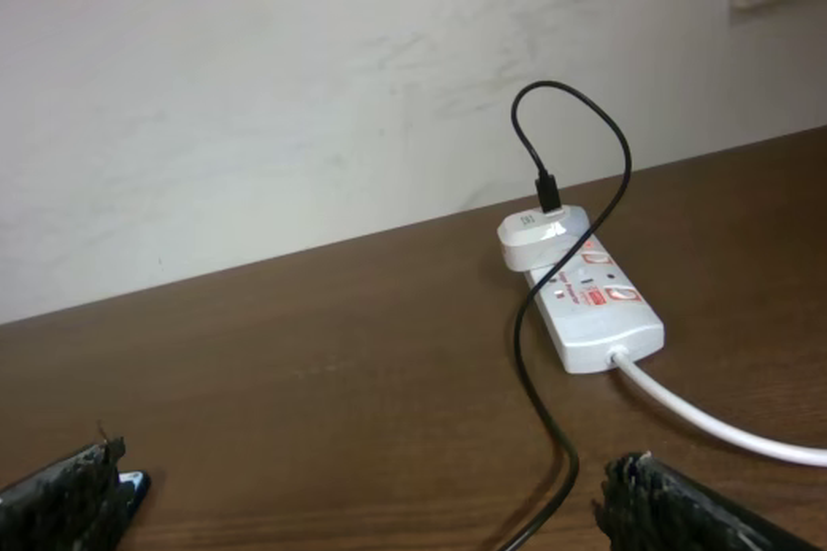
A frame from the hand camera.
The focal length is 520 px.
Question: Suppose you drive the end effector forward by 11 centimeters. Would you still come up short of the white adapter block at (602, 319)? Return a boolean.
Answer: True

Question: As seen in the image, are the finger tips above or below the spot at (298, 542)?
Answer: Above.

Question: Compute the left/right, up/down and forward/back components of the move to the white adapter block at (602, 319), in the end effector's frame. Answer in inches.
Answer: Right by 6.0 inches / down by 3.6 inches / forward by 9.0 inches.

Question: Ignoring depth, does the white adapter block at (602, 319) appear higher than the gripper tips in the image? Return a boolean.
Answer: True.

